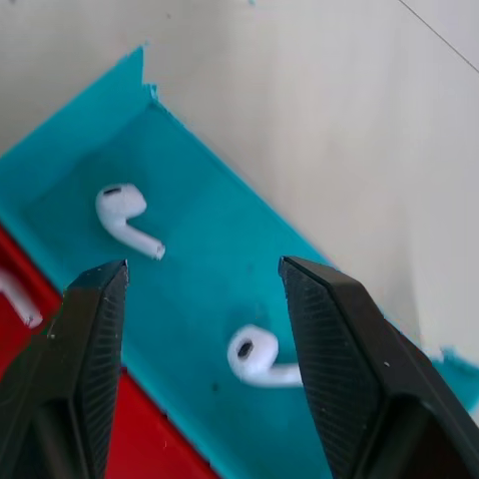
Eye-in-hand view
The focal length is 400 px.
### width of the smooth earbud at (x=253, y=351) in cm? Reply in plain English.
Best guess: 1.5 centimetres.

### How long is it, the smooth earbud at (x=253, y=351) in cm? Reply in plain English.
It's 2.2 centimetres long.

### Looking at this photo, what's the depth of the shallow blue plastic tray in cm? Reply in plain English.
Maybe 15.6 centimetres.

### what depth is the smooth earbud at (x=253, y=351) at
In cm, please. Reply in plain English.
Around 12.5 centimetres.

